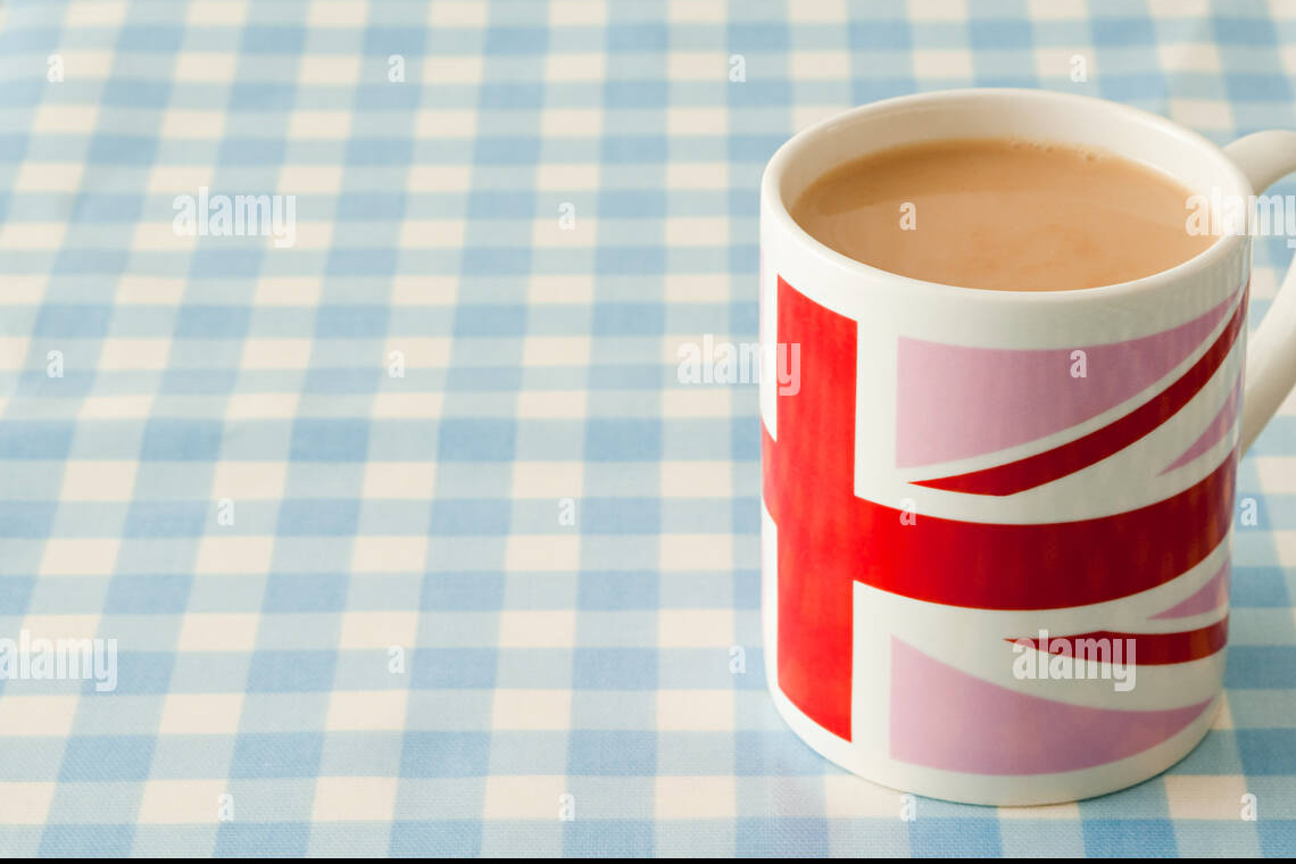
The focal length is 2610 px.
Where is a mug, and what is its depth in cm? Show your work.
Pixel: (1020, 467)
Endpoints: (902, 787), (1151, 118)
Apparent span = √((1151 − 902)² + (787 − 118)²) = 714 px
Real span ≈ 11.4 cm
Distance = focal length × real span ÷ apparent span = 2610 × 11.4 ÷ 714 = 41.7 cm
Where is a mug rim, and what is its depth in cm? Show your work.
Pixel: (977, 291)
Endpoints: (759, 181), (1247, 193)
Apparent span = √((1247 − 759)² + (193 − 181)²) = 488 px
Real span ≈ 7.9 cm
Distance = focal length × real span ÷ apparent span = 2610 × 7.9 ÷ 488 = 42.3 cm
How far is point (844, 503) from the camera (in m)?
0.419
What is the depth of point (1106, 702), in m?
0.426
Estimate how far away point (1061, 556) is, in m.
0.412
